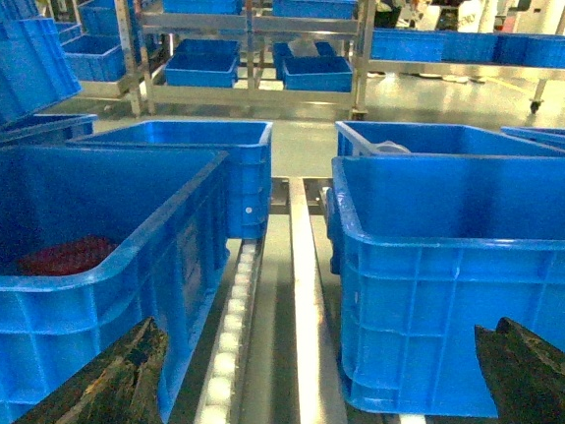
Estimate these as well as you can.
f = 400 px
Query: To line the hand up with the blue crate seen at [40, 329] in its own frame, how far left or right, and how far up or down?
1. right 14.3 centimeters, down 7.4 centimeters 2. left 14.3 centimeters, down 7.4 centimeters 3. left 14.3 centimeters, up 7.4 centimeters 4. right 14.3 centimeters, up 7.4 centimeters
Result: 2
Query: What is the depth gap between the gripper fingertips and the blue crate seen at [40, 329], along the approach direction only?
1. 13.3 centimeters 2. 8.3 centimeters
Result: 2
